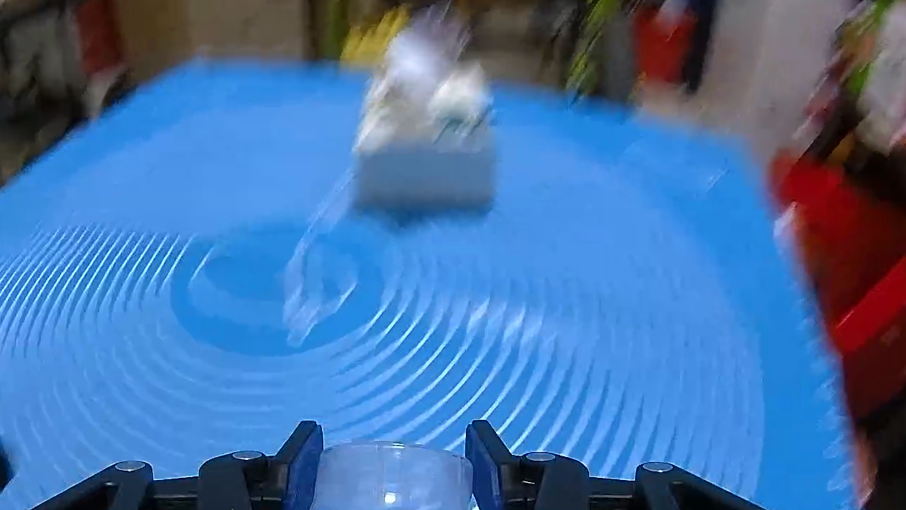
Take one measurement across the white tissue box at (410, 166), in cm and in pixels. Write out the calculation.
True size ≈ 9.2 cm
Edge pixels: (355, 167), (495, 166)
Size in pixels = √((495 − 355)² + (167 − 166)²) = 140 px
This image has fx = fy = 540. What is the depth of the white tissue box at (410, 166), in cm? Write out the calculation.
Distance = focal length × true size ÷ size in pixels = 540 × 9.2 ÷ 140 = 35.5 cm
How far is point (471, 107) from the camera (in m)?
0.36
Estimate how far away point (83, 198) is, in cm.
39.2
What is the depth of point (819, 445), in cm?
21.2
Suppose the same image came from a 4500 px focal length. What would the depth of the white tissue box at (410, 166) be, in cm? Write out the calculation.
Distance = focal length × true size ÷ size in pixels = 4500 × 9.2 ÷ 140 = 295.7 cm
